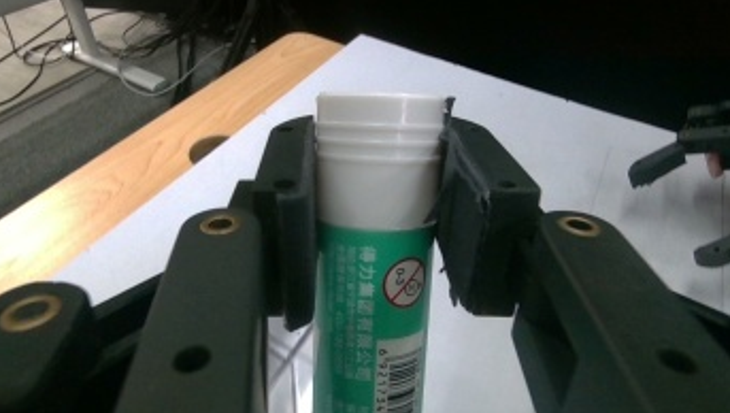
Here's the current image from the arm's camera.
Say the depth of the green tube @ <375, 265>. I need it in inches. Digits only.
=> 4.0
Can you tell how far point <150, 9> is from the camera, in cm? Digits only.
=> 166.6
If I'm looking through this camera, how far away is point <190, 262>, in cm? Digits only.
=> 6.7
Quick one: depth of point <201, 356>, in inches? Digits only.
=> 2.1
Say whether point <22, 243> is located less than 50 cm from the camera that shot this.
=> Yes
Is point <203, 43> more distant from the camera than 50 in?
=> Yes
